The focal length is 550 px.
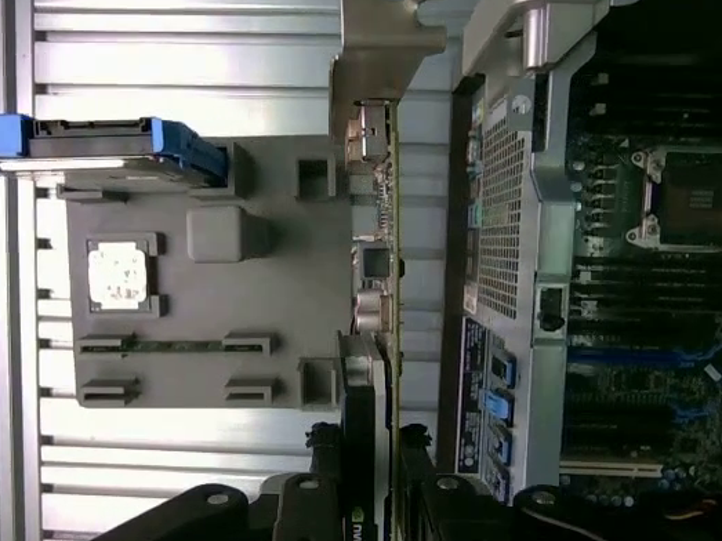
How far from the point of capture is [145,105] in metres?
0.41

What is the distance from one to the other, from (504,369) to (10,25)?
0.44 m

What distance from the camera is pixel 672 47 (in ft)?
1.21

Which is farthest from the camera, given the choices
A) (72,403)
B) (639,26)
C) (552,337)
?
(72,403)

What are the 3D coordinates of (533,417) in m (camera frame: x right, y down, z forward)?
(0.081, 0.069, 0.256)

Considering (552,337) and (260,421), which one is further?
(260,421)

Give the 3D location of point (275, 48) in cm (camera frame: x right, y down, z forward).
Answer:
(-6.5, -16.8, 41.1)

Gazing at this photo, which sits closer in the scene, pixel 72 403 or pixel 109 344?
pixel 109 344

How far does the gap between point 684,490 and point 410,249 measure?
0.27m

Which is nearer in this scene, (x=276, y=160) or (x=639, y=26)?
(x=639, y=26)

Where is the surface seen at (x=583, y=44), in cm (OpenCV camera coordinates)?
(10.4, -10.6, 26.0)

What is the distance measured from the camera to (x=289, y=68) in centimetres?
41.2

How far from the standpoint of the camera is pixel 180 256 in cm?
41.4

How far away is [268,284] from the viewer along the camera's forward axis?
0.42 meters

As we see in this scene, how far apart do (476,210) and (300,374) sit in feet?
0.55

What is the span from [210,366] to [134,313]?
0.231 ft

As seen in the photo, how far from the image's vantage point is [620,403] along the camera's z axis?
41.0cm

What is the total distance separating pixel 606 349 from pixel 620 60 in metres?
0.21

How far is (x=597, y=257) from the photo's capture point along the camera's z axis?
15.82 inches

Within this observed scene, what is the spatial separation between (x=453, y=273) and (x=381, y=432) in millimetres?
272

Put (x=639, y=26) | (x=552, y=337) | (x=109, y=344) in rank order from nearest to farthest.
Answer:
(x=552, y=337) < (x=639, y=26) < (x=109, y=344)

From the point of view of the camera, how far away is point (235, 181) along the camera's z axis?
373 millimetres

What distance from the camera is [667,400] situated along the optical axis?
0.41 m
